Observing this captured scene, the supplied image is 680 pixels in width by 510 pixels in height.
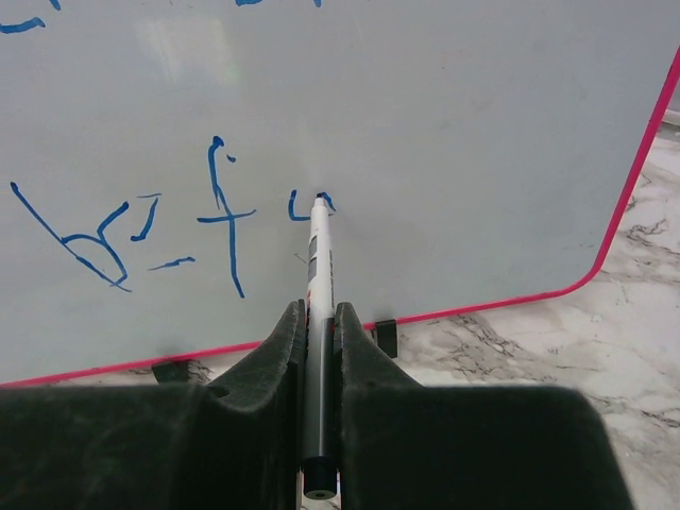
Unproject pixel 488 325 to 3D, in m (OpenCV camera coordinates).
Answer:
(0.101, 0.047, 0.289)

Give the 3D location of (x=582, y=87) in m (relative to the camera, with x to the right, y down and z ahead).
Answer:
(0.104, -0.074, 0.179)

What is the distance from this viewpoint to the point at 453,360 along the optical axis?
28.1 centimetres

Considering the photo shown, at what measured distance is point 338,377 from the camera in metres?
0.093

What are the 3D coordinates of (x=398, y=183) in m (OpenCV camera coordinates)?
(0.027, -0.036, 0.201)

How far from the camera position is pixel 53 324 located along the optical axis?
0.239 m

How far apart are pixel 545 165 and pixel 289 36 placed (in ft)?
0.443

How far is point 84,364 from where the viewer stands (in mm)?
265

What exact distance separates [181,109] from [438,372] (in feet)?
0.714

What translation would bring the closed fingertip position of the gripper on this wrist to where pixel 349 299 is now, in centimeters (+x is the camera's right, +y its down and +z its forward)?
(0.9, 0.5, 10.4)

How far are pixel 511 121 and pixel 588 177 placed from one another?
0.060 metres

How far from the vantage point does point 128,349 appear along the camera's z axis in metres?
0.260

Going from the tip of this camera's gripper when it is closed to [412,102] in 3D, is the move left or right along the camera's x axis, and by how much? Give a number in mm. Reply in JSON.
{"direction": "right", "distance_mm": 35}

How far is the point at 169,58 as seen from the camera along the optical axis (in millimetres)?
153

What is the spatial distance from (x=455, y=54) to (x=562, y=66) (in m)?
0.048

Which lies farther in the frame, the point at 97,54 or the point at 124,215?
the point at 124,215

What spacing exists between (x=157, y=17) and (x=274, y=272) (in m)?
0.130

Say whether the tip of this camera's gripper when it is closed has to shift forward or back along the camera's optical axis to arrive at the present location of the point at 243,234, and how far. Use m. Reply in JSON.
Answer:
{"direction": "forward", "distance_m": 0.062}

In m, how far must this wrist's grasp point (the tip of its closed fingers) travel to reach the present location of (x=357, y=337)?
0.037

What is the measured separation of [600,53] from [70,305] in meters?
0.288

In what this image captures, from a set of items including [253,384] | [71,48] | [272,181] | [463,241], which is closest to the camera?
[253,384]

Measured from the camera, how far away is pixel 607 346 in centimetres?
27.8

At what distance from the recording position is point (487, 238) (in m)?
0.233

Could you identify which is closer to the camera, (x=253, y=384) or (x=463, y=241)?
(x=253, y=384)

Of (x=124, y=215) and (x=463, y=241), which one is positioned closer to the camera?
(x=124, y=215)

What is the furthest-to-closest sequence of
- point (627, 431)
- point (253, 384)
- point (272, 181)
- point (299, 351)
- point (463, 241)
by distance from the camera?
point (627, 431) > point (463, 241) > point (272, 181) > point (299, 351) > point (253, 384)

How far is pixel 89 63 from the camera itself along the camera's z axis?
0.496 ft
